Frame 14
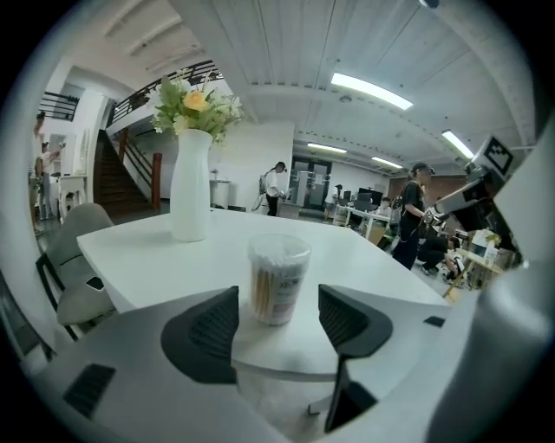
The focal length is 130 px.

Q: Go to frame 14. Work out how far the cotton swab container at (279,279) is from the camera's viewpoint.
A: The cotton swab container at (279,279) sits 0.09 meters from the camera.
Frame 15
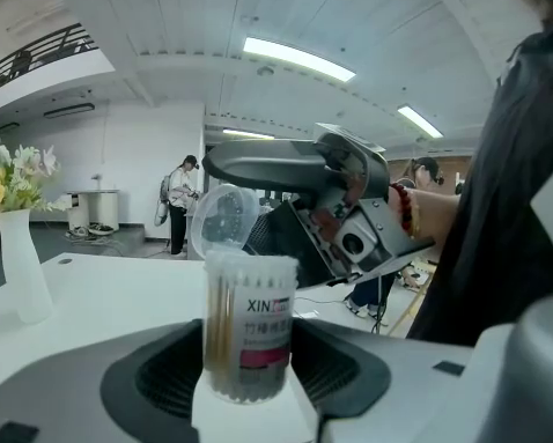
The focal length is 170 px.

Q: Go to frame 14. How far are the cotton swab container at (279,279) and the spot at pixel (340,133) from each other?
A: The spot at pixel (340,133) lies at a distance from the cotton swab container at (279,279) of about 4.41 meters.
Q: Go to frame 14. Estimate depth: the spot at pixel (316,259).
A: The z-distance from the camera to the spot at pixel (316,259) is 0.26 meters.
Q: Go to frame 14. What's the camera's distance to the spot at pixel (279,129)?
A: In camera coordinates, the spot at pixel (279,129) has a depth of 3.02 meters.
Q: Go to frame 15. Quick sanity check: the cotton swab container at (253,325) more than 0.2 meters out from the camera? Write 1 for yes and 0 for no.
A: 0
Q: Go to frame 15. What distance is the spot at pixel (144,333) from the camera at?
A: The camera is separated from the spot at pixel (144,333) by 0.07 meters.
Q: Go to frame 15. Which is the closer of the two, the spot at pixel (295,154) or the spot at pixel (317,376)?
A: In the comparison between the spot at pixel (295,154) and the spot at pixel (317,376), the closer to the camera is the spot at pixel (317,376).
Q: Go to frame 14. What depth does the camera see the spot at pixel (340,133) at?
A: Seen from the camera, the spot at pixel (340,133) lies at a depth of 3.12 meters.
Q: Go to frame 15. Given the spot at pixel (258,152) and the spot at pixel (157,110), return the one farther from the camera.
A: Given the spot at pixel (258,152) and the spot at pixel (157,110), the farther one from the lens is the spot at pixel (157,110).
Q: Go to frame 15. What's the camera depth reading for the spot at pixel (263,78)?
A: The spot at pixel (263,78) appears at a camera distance of 2.33 meters.
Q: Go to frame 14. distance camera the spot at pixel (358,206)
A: The camera sees the spot at pixel (358,206) at a depth of 3.01 meters.
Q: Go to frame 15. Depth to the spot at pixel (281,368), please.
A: The spot at pixel (281,368) appears at a camera distance of 0.09 meters.
